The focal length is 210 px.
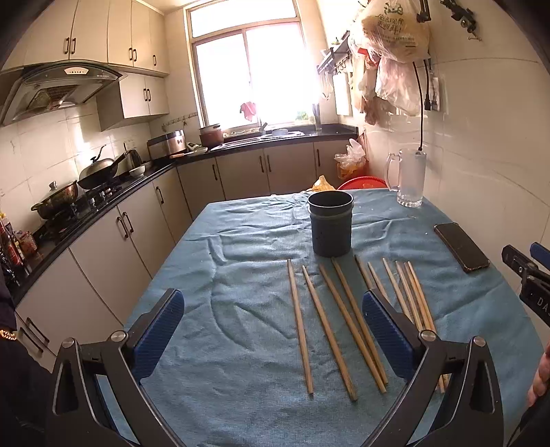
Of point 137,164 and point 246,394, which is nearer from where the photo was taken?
point 246,394

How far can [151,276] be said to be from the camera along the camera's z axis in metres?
1.142

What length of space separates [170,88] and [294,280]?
2295 mm

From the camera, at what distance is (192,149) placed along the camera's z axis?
1.826 meters

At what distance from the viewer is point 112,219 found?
33.65 inches

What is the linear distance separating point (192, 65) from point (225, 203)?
6.413 feet

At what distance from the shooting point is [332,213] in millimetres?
329

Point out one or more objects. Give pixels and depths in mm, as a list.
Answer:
- table (240, 395): 180 mm
- dark round utensil holder (330, 224): 341 mm

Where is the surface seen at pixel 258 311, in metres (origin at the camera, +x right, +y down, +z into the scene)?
(-0.022, 0.120, 0.292)

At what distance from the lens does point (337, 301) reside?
28.5 centimetres

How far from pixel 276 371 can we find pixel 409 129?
940 mm

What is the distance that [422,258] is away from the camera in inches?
12.78

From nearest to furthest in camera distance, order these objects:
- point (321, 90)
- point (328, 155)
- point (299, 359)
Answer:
point (299, 359) < point (328, 155) < point (321, 90)

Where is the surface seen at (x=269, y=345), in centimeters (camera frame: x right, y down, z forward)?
(-0.5, 14.8, 24.1)

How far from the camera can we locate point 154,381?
0.617 ft

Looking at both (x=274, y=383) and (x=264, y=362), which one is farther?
(x=264, y=362)

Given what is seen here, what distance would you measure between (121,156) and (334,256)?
123.2cm

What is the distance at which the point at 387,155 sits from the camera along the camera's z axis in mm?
958
